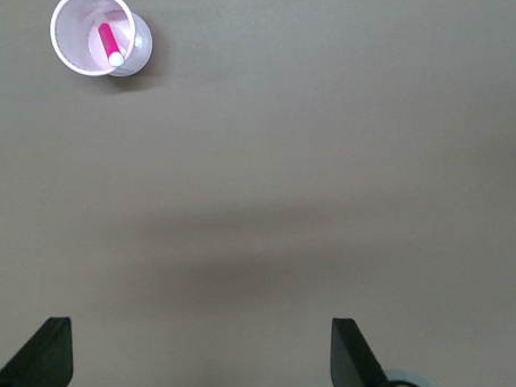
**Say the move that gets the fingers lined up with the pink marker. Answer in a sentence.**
Shift it 10.8cm to the left and 14.5cm up.

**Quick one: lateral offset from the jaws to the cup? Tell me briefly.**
Approximately 15.6cm to the left.

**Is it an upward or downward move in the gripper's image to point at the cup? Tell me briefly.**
Up, as the camera sees it.

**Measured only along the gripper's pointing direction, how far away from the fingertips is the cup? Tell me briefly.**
35.9cm ahead.

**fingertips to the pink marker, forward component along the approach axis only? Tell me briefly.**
Still 29.6cm.

